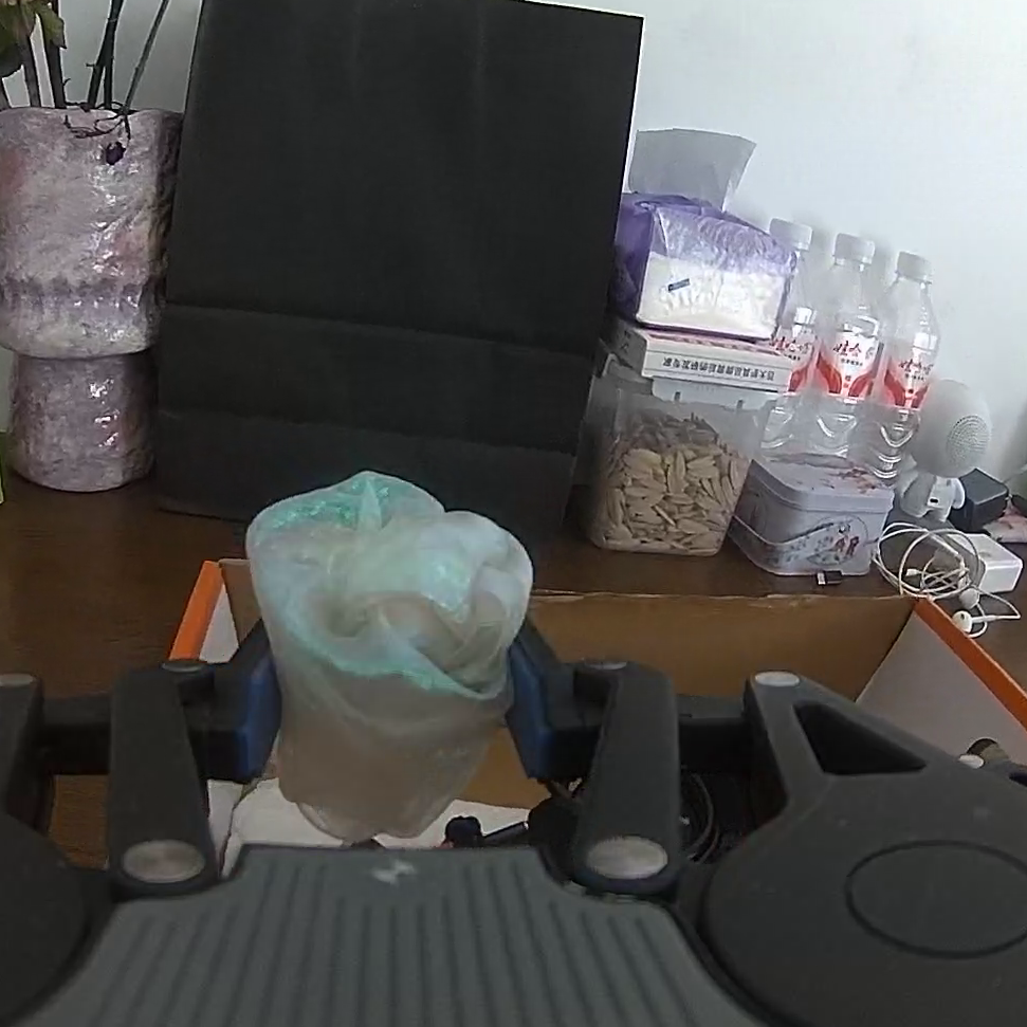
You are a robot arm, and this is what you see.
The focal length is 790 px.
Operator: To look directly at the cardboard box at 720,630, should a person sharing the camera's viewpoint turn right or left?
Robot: Right.
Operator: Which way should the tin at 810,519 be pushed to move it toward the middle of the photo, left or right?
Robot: Left.
